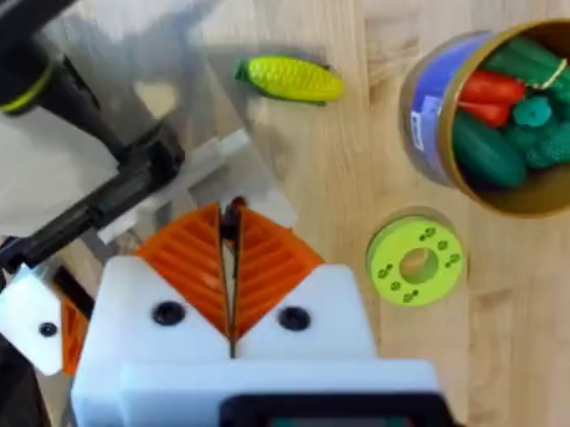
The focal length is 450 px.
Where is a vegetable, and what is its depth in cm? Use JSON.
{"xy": [289, 81], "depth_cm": 36.2}
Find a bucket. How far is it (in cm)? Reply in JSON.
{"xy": [427, 117], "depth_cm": 34.2}
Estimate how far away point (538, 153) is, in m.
0.351
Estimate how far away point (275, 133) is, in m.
0.405
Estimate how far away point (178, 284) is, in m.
0.159
